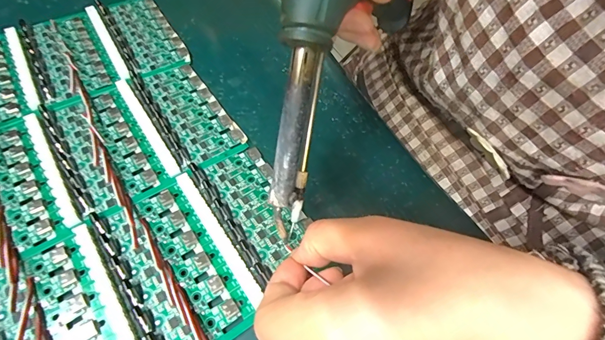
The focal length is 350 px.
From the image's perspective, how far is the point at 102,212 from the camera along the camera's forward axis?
21.5 centimetres

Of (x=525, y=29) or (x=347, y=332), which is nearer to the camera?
(x=347, y=332)

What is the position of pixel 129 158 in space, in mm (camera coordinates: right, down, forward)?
(-115, -8, 236)

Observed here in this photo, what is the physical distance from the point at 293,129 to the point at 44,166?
0.546ft

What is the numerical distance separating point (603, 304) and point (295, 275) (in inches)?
4.93

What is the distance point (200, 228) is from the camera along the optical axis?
0.21m

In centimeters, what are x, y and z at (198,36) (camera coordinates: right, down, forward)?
(-9.3, -11.9, 31.5)

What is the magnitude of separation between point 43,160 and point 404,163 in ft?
0.79

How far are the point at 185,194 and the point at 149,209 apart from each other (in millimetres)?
23

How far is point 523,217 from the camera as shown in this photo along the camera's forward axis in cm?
26.4

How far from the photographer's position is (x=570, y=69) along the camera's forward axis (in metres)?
0.16

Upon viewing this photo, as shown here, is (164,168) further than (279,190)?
Yes

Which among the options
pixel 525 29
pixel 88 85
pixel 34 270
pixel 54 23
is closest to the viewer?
pixel 525 29

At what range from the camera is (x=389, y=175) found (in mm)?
242

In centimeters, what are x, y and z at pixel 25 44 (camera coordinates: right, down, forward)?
(-22.6, -10.2, 28.8)

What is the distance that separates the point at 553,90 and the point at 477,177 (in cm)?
11.1

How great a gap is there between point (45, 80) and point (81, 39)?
0.176 feet

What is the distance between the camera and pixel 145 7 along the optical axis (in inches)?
12.81

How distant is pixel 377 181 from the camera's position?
0.24 m

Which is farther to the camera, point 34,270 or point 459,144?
point 459,144

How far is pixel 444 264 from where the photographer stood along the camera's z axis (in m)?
0.13

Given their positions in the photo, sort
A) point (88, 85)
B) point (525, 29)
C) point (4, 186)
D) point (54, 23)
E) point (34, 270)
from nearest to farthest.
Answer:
point (525, 29) → point (34, 270) → point (4, 186) → point (88, 85) → point (54, 23)

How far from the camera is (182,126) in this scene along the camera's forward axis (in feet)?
0.83
